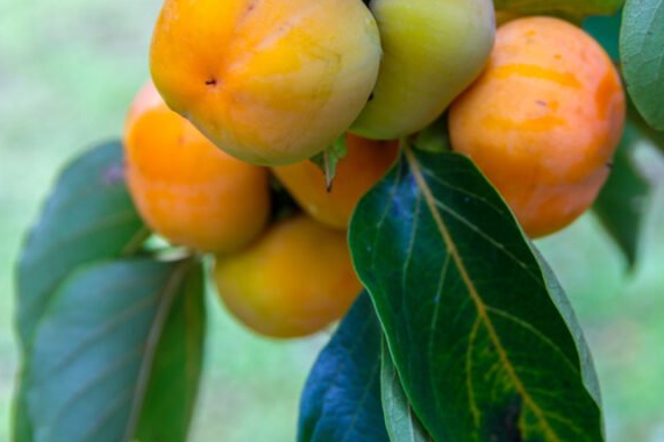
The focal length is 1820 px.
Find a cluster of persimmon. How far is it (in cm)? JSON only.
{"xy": [364, 86], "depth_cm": 50.0}
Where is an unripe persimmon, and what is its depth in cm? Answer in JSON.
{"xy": [264, 47], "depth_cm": 49.0}
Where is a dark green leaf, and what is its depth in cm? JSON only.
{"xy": [477, 330], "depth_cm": 53.9}
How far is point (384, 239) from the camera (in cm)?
54.3
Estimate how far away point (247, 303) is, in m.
0.609
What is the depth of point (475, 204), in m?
0.533
